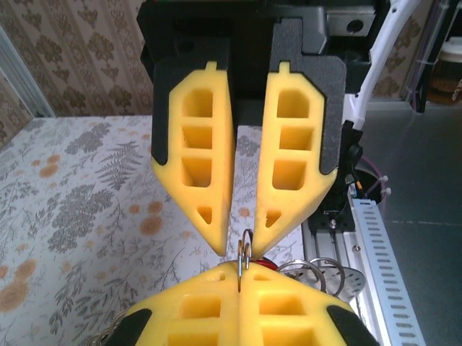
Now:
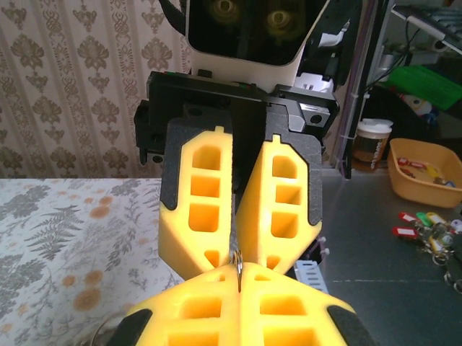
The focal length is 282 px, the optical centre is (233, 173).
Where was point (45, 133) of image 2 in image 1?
[101, 71]
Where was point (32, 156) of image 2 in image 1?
[93, 95]
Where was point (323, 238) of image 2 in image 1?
[385, 177]
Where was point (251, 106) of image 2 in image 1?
moved
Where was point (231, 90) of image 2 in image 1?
moved
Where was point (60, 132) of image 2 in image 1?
[115, 69]
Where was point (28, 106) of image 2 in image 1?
[83, 44]
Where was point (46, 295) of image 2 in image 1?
[117, 220]
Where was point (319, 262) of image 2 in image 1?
[378, 202]
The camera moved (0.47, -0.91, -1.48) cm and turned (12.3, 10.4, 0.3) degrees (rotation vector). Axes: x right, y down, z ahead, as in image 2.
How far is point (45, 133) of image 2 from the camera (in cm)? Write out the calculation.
Same point in image 1: (101, 71)
Lens distortion: small
Without the rotation = (101, 71) rotated by (-12.3, -10.4, -0.3) degrees = (41, 129)
Parallax in x = 41 - 45 = -4 px, too small to triangulate
Depth by eye ≈ 72.2 cm
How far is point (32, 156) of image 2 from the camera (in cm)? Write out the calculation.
Same point in image 1: (93, 95)
Lens distortion: small
Without the rotation = (93, 95) rotated by (-12.3, -10.4, -0.3) degrees = (29, 153)
Parallax in x = 29 - 32 = -3 px, too small to triangulate
Depth by eye ≈ 75.5 cm
